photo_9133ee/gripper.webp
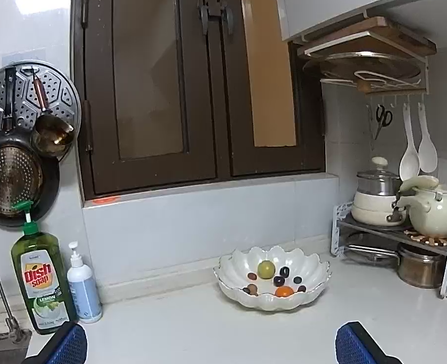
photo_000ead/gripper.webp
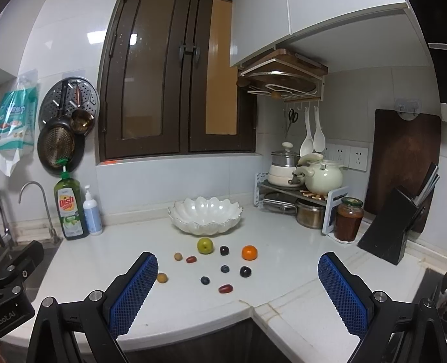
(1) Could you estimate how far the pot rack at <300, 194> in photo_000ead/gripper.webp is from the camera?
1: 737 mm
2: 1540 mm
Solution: 1
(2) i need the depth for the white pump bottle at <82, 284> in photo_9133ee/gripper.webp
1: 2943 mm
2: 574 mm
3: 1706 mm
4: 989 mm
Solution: 2
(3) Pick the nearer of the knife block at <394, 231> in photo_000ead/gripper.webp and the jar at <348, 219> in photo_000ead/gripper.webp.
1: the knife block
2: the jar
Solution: 1
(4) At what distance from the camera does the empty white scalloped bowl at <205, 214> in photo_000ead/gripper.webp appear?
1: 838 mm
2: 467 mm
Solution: 1
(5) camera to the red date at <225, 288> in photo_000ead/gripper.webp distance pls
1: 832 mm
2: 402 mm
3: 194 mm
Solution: 2
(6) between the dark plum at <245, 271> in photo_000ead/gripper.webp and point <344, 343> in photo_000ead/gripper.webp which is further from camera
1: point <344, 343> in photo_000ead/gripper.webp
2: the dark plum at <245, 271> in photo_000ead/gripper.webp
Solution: 2
